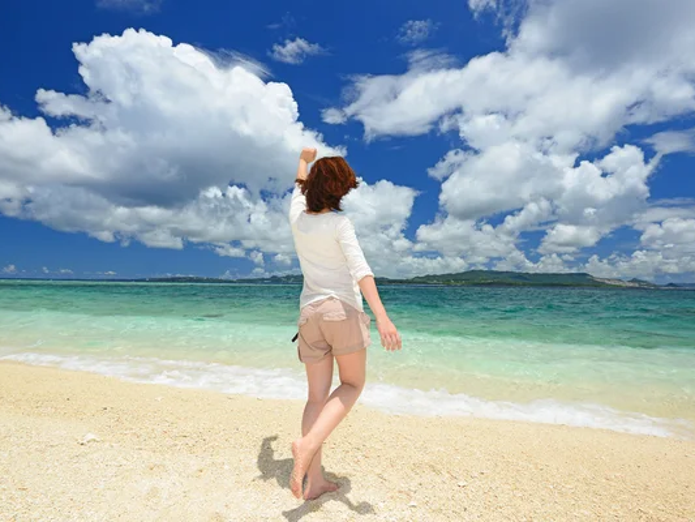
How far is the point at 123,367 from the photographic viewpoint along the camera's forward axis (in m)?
7.84

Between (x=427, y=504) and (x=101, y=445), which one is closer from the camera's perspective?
(x=427, y=504)

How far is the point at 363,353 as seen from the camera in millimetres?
2661

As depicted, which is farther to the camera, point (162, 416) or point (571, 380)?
point (571, 380)

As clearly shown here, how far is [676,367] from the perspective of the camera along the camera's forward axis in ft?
29.9

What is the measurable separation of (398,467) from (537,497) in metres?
1.07

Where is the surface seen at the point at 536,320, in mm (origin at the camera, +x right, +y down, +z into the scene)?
(8571, 2705, 18551)

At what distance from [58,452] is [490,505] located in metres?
3.40

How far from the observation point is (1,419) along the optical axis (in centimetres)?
397

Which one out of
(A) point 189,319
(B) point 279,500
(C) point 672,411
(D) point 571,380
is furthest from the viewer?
(A) point 189,319

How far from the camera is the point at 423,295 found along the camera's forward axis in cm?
4533

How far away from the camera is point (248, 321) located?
16.1 m

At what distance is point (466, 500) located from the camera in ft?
9.87

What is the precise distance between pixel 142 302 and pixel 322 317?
2785cm

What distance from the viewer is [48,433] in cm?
367

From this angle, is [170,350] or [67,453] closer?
[67,453]

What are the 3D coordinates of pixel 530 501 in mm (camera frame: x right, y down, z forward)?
(1360, 1794, 3047)

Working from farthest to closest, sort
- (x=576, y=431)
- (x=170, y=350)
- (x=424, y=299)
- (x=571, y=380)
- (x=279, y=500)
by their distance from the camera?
(x=424, y=299) → (x=170, y=350) → (x=571, y=380) → (x=576, y=431) → (x=279, y=500)

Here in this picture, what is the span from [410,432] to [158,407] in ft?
9.49

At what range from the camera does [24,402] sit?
474 centimetres

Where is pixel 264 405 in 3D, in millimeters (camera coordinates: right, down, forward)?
(-1078, 1866, 5304)

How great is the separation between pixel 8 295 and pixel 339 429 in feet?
119

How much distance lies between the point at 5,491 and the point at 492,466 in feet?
11.9
